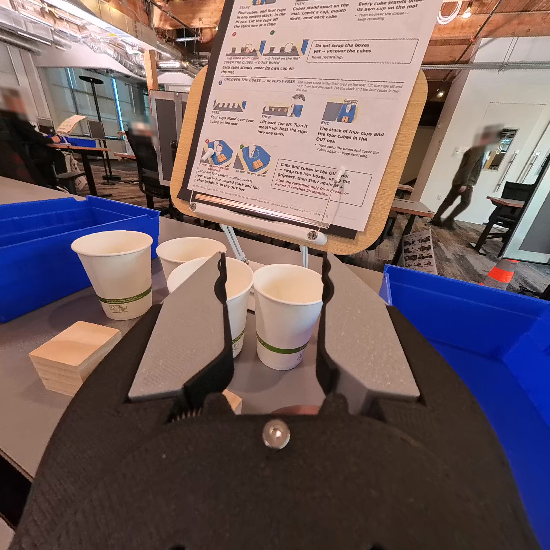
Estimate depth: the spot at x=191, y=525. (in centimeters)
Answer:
About 3.8cm
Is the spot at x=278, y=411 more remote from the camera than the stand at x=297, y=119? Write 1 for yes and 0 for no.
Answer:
0
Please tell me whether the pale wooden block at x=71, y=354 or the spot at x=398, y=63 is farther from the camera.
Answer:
The spot at x=398, y=63
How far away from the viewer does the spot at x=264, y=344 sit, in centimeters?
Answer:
About 27.1cm
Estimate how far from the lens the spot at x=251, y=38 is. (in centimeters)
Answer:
About 33.3cm
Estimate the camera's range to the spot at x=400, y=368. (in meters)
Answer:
About 0.067m
